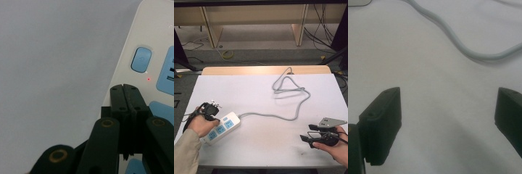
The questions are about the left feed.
whats closer to the camera point (x=9, y=56) or the blue switch at (x=141, y=60)
The blue switch at (x=141, y=60).

Which object has the greater depth, point (x=32, y=10) or the small lit red lamp at (x=148, y=78)?
Point (x=32, y=10).

I'm trying to figure out how much farther back point (x=22, y=12) is than point (x=150, y=104). Any idea? A rough figure will do.
6cm.

Point (x=94, y=23) — depth? A rough figure will do.
15cm.

I'm wondering how far the small lit red lamp at (x=148, y=78) is from point (x=105, y=33). A rough figure will do.
7cm.

What's the distance from my viewpoint to point (x=105, y=33)? A rough figure will do.
15cm.

